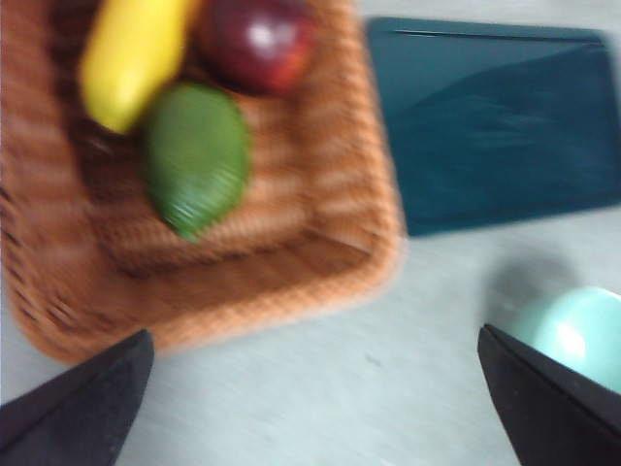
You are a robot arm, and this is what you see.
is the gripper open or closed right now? it's open, with its two fingers spread wide apart.
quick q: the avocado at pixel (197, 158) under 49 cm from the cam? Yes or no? yes
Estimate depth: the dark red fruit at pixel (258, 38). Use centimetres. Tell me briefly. The dark red fruit at pixel (258, 38) sits about 23.7 cm away.
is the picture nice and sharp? no, it's pretty blurry all over.
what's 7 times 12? 84
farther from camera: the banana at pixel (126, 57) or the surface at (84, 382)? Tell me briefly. The more distant is the banana at pixel (126, 57).
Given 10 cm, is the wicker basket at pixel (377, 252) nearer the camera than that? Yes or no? no
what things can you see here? a woven basket, three fruits, a dark flat tray, a mint green rounded object and gripper fingers
